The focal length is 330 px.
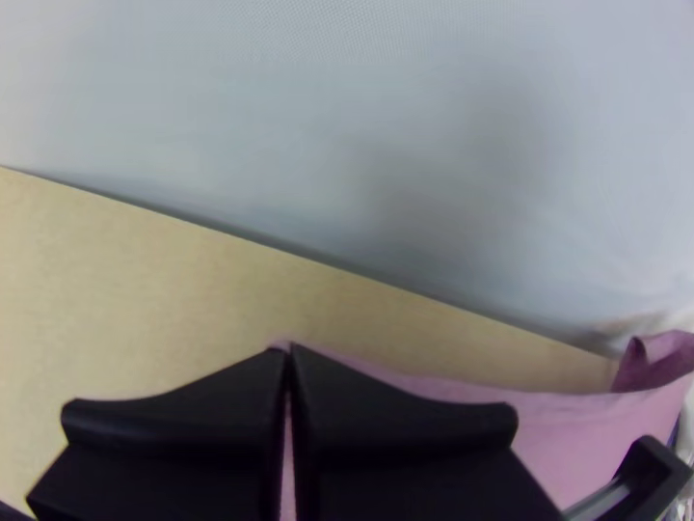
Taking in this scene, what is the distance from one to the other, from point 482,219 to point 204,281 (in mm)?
181

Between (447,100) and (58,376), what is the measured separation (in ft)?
0.842

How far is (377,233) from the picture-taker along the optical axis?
22.7cm

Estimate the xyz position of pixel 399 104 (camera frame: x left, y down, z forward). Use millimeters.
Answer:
(-26, -70, 138)

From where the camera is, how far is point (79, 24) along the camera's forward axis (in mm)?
83

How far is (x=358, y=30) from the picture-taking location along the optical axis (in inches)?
4.17

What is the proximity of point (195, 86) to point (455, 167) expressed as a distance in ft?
0.451

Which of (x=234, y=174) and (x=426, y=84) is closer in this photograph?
(x=426, y=84)

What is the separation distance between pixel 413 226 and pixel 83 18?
222mm

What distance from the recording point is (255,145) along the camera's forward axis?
0.163 m

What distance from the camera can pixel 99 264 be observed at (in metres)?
0.167

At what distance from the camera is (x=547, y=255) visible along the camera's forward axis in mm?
230

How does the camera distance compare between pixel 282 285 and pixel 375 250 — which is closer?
pixel 282 285

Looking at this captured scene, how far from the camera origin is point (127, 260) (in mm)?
175

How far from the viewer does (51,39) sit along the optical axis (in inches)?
3.27

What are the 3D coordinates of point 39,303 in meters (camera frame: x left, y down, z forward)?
(0.190, 0.027, 0.140)

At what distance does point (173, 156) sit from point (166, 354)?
0.384ft

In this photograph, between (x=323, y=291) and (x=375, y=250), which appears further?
(x=375, y=250)

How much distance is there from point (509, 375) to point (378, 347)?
13.6 cm

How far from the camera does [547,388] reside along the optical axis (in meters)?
0.272

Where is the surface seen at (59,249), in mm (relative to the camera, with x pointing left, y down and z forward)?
(185, -9, 157)
